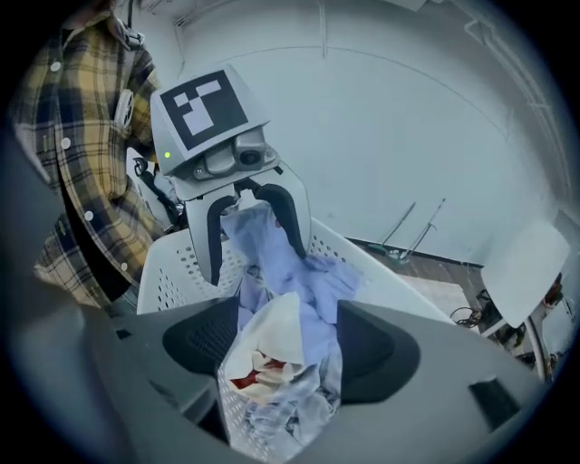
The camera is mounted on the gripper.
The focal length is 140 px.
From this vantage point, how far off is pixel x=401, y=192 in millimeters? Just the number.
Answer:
1158
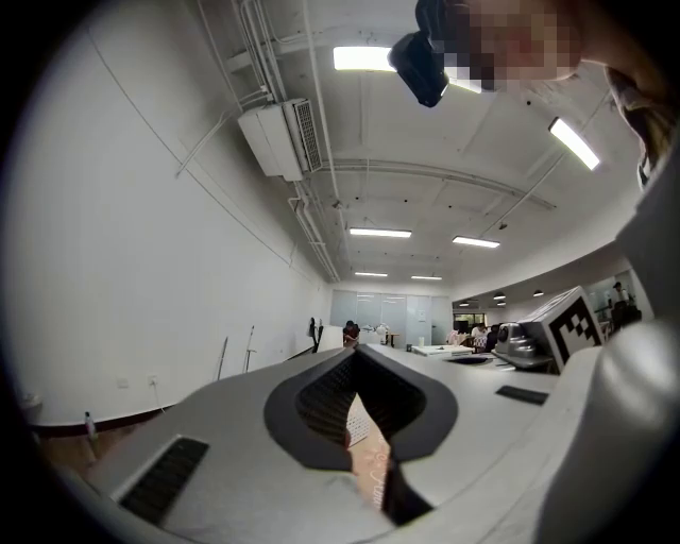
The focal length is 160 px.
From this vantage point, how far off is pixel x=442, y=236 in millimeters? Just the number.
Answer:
4042
